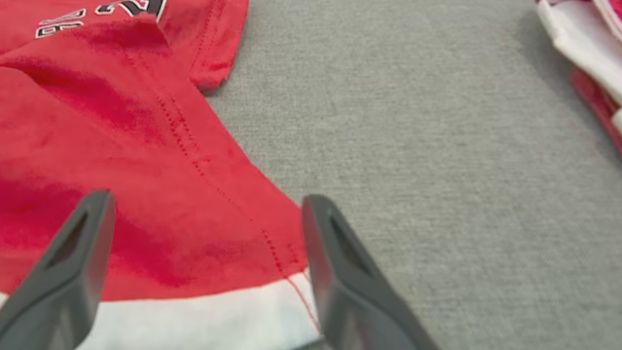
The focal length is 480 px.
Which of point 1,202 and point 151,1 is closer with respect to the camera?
point 1,202

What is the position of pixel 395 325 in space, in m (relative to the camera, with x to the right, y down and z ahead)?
(0.013, 0.024, 0.080)

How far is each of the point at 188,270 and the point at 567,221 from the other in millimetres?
123

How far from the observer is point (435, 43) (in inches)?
9.92

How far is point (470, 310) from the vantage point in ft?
0.477

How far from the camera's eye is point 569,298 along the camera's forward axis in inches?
5.97

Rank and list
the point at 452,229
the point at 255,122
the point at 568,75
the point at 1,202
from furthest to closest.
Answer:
the point at 568,75
the point at 255,122
the point at 452,229
the point at 1,202

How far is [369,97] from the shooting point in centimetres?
21.3

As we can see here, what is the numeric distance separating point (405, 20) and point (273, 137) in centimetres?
12.3

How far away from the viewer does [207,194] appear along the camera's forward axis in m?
0.148

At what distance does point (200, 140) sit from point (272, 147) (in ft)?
0.096

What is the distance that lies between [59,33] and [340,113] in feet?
0.378

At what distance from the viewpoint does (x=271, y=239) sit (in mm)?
142

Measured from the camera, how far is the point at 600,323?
14.7 cm

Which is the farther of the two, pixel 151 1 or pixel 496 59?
pixel 496 59

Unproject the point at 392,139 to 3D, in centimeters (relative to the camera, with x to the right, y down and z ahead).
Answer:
(3.0, -1.4, 19.3)

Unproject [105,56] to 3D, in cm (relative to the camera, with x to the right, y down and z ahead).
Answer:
(-7.7, -4.6, 17.1)

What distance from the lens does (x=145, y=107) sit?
0.545ft

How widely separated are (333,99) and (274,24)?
0.252 feet

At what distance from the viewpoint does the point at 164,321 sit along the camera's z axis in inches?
4.74

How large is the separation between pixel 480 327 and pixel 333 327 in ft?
0.228

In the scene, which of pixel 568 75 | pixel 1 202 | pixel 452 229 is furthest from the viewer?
pixel 568 75
